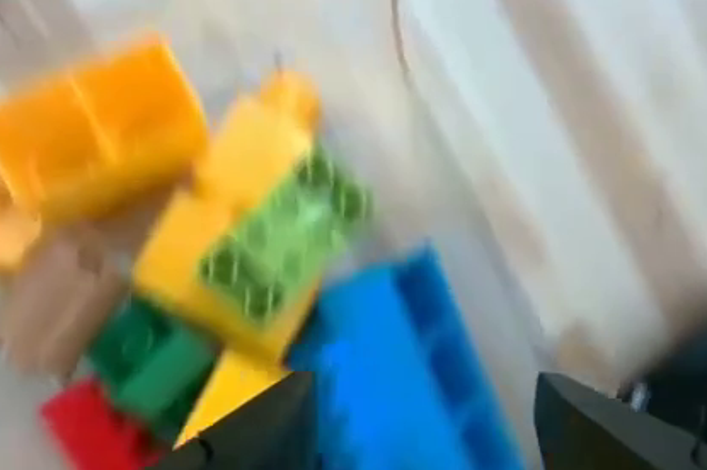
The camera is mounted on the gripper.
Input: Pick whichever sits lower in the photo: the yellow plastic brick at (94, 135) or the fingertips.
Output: The fingertips.
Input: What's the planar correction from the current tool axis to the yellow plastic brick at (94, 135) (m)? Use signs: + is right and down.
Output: -0.102, -0.043
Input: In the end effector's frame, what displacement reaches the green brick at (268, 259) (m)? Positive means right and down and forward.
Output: -0.048, -0.001, +0.089
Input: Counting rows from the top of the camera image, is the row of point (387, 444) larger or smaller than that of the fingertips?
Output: Larger.
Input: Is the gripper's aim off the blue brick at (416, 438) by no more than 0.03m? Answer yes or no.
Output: No.
